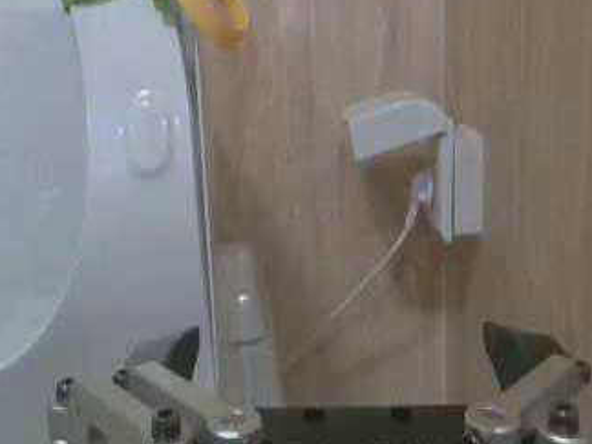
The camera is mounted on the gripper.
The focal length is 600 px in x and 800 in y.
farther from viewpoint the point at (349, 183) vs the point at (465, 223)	The point at (349, 183).
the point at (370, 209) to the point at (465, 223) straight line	18 centimeters.
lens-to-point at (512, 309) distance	63 centimeters.
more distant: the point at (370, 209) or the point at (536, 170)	The point at (370, 209).
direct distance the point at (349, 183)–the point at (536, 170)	32 centimeters.
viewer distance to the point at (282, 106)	83 centimeters.
